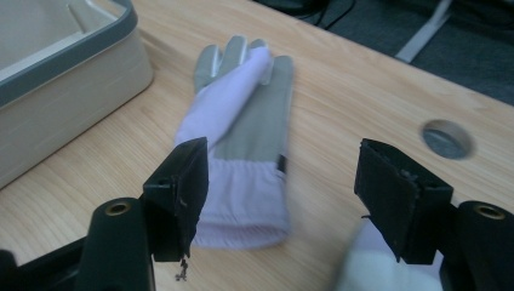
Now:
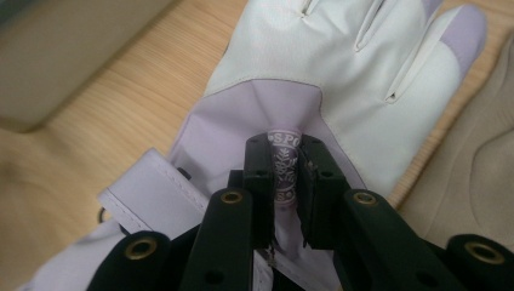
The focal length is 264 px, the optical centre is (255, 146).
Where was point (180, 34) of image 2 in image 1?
[121, 137]
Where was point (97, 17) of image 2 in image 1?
[38, 124]
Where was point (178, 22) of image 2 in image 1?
[122, 124]
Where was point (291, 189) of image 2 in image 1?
out of view
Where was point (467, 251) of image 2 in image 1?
on the gripper
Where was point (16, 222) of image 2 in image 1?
out of view
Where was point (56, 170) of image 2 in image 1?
out of view
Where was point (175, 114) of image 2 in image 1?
hidden
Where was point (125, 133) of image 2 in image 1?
[43, 238]
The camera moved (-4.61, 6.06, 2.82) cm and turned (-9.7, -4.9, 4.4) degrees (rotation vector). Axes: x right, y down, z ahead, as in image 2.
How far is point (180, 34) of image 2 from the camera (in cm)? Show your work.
Same point in image 1: (121, 137)
Lens distortion: small
Corrected for the turn = (121, 137) rotated by (9.7, 4.9, -4.4) degrees = (144, 102)
Shift in y = 102 - 34 = 68 px
Pixels from centre = 102 - 146 = -44 px
Depth = (focal length * move down - pixels from centre * move ahead) / shift = (264 * 6.06 - (-44) * 2.82) / 68 = (1599.84 - (-124.08)) / 68 = 1723.92 / 68 = 25.4 cm
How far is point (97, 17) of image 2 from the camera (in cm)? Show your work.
Same point in image 1: (38, 124)
Lens distortion: small
Corrected for the turn = (38, 124) rotated by (9.7, 4.9, -4.4) degrees = (66, 96)
Shift in y = 96 - 17 = 79 px
Pixels from centre = 96 - 146 = -50 px
Depth = (focal length * move down - pixels from centre * move ahead) / shift = (264 * 6.06 - (-50) * 2.82) / 79 = (1599.84 - (-141)) / 79 = 1740.84 / 79 = 22.0 cm
